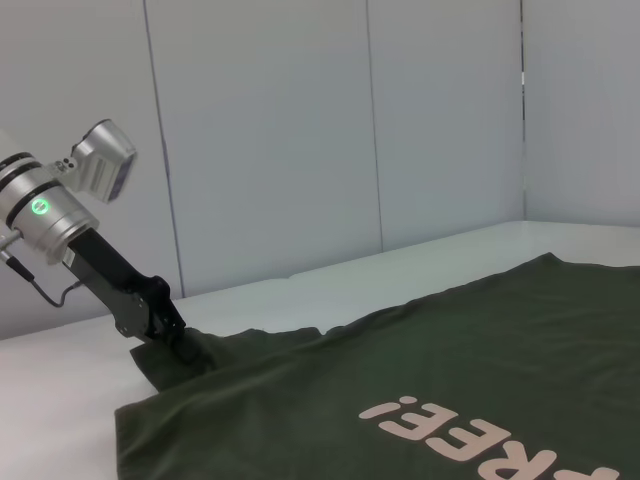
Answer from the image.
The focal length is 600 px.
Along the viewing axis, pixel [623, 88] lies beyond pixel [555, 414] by 65.2cm.
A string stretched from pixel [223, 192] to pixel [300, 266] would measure 18.4cm.
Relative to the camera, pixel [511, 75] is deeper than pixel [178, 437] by 81.2cm.
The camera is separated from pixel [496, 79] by 122.3cm.
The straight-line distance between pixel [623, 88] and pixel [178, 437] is 98.7cm.
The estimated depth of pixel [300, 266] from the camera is 101.0cm.
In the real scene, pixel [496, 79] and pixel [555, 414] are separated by 93.4cm, point to point.
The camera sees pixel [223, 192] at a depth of 92.3cm.
